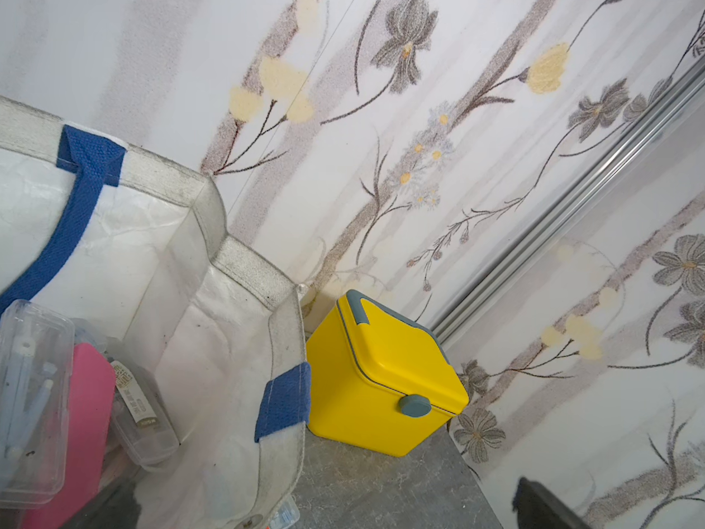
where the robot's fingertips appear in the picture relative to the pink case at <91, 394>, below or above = below
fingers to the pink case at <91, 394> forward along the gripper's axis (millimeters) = 158
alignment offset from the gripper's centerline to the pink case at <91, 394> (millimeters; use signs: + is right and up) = [-180, -113]
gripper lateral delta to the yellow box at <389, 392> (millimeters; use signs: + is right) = 83
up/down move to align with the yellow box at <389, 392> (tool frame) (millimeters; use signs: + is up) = -249
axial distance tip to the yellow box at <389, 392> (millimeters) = 311
